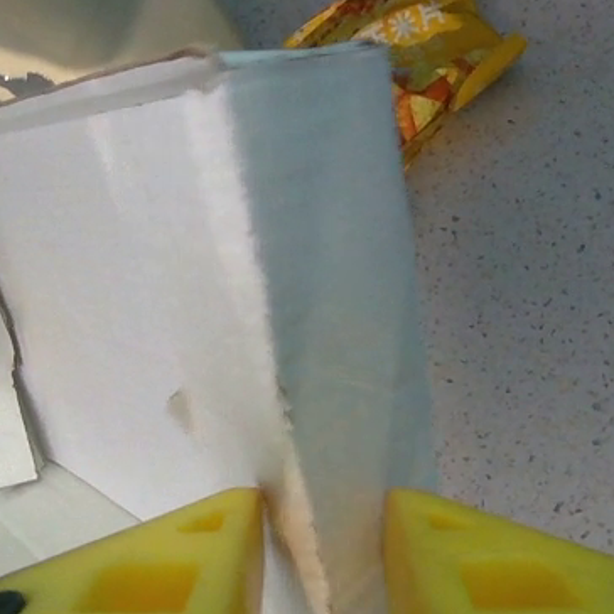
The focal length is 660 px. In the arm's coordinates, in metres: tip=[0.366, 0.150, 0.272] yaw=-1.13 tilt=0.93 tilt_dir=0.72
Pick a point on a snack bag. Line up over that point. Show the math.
Snack bag: at (447, 54)
Going straight down, the gripper lands at: (322, 521)
Gap right in the image ≈ 0.002 m
Gap up in the image ≈ 0.273 m
Image right, in the arm's axes = (cos(yaw), sin(yaw)) = (cos(-1.13), sin(-1.13)) = (0.427, -0.904)
Image up, in the arm's axes = (-sin(yaw), cos(yaw)) = (0.904, 0.427)
Move = gap right * image right + gap up * image up = 0.002 * (0.427, -0.904) + 0.273 * (0.904, 0.427) = (0.248, 0.115) m
Target = tip + move = (0.366, 0.150) + (0.248, 0.115) = (0.614, 0.265) m
Length of the move = sqrt(0.248^2 + 0.115^2) = 0.273 m
Lined up before moving (within 0.02 m)? 0.273 >= 0.02, so no
